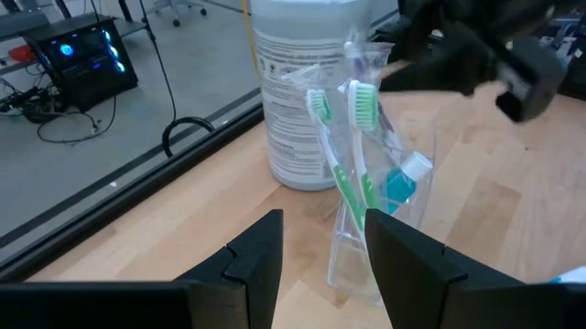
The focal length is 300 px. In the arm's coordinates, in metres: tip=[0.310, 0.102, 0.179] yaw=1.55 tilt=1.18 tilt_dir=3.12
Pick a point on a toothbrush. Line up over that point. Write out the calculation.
Toothbrush: pixel (363, 100)
Going straight down, the gripper lands: below the image
Offset right in the image ≈ 0.027 m
Offset up in the image ≈ 0.080 m
Image right, in the arm's axes = (cos(yaw), sin(yaw)) = (cos(1.55), sin(1.55)) = (0.021, 1.000)
Image up, in the arm's axes = (-sin(yaw), cos(yaw)) = (-1.000, 0.021)
Move = offset right × image right + offset up × image up = 0.027 × (0.021, 1.000) + 0.080 × (-1.000, 0.021) = (-0.079, 0.029) m
Goal = tip + move = (0.310, 0.102) + (-0.079, 0.029) = (0.231, 0.131) m
Distance to move = √((-0.079)² + 0.029²) = 0.084 m
Lined up already (within 0.02 m)? 0.084 ≥ 0.02, so no
